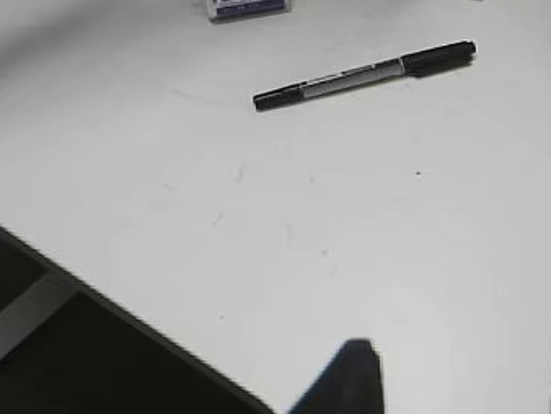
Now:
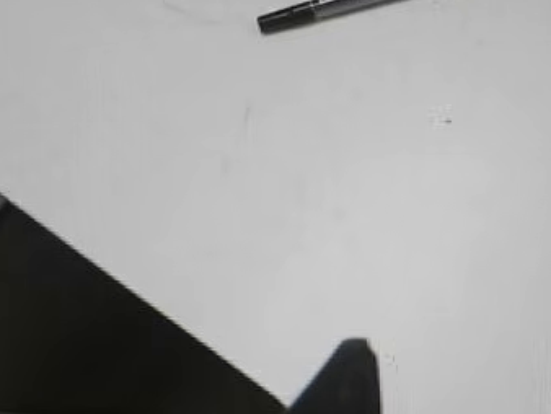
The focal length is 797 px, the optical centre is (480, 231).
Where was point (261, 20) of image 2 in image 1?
[257, 98]
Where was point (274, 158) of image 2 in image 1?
[265, 204]
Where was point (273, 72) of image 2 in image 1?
[265, 139]
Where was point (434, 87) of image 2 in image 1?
[406, 147]
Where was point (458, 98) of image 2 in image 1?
[428, 155]
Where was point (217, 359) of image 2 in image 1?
[207, 372]
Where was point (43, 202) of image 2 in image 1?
[54, 243]
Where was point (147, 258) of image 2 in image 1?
[146, 286]
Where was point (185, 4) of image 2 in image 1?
[190, 90]
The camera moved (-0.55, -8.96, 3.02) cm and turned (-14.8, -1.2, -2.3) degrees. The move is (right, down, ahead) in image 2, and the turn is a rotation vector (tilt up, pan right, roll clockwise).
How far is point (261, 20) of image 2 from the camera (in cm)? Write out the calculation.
In image 1: (257, 98)
Lens distortion: small
Without the rotation = (257, 98) rotated by (14.8, 1.2, 2.3) degrees = (268, -136)
Shift in y = -136 - 20 = -156 px
Pixels from centre = -136 - 231 = -367 px
Depth = (focal length * move down - pixels from centre * move ahead) / shift = (797 * (-8.96) - (-367) * 3.02) / (-156) = (-7141.12 - (-1108.34)) / (-156) = -6032.78 / (-156) = 38.7 cm
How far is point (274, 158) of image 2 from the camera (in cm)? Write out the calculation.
In image 1: (265, 204)
Lens distortion: small
Without the rotation = (265, 204) rotated by (14.8, 1.2, 2.3) degrees = (279, -17)
Shift in y = -17 - 158 = -175 px
Pixels from centre = -17 - 231 = -248 px
Depth = (focal length * move down - pixels from centre * move ahead) / shift = (797 * (-8.96) - (-248) * 3.02) / (-175) = (-7141.12 - (-748.96)) / (-175) = -6392.16 / (-175) = 36.5 cm
